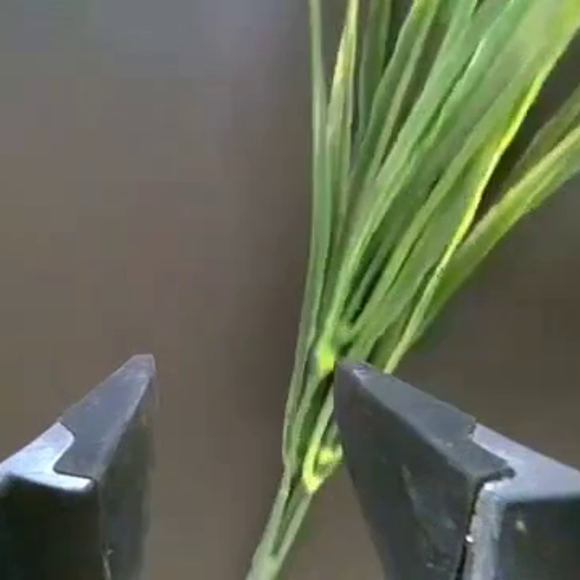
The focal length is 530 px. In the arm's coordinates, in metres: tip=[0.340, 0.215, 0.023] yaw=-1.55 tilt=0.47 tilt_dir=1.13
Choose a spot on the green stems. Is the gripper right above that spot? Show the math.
Green stems: at (321, 371)
Spot straight below the gripper: (296, 352)
Gap right in the image ≈ 0.010 m
Gap up in the image ≈ 0.001 m
Image right, in the arm's axes = (cos(yaw), sin(yaw)) = (cos(-1.55), sin(-1.55)) = (0.021, -1.000)
Image up, in the arm's axes = (-sin(yaw), cos(yaw)) = (1.000, 0.021)
Move = gap right × image right + gap up × image up = 0.010 × (0.021, -1.000) + 0.001 × (1.000, 0.021) = (0.001, -0.010) m
New position = tip + move = (0.340, 0.215) + (0.001, -0.010) = (0.341, 0.205) m
Length of the move = √(0.001² + (-0.010)²) = 0.010 m
Lined up (within 0.02 m)? 0.010 < 0.02, so yes
